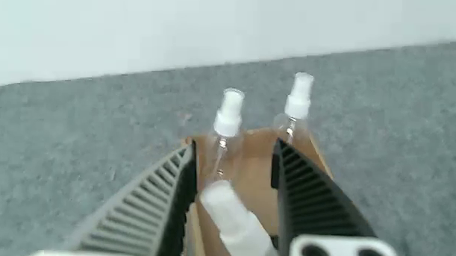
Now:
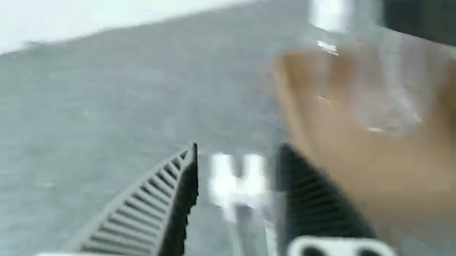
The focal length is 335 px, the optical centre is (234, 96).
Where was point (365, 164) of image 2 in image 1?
hidden
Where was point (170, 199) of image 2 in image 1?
on the gripper
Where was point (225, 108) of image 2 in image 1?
[134, 174]
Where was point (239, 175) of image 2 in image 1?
hidden
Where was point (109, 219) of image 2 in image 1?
on the gripper
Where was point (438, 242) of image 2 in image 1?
out of view
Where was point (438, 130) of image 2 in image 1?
hidden
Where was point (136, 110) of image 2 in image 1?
[47, 172]
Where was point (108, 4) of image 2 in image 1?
[27, 57]
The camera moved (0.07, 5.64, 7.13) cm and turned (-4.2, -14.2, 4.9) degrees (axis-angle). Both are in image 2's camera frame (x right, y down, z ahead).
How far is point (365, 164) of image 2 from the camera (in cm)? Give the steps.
Same point in image 1: hidden, so can't triangulate
Estimated depth ≈ 29.7 cm
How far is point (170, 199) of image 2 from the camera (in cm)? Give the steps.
Same point in image 1: it moves with the camera, so can't triangulate
Estimated depth ≈ 9.6 cm
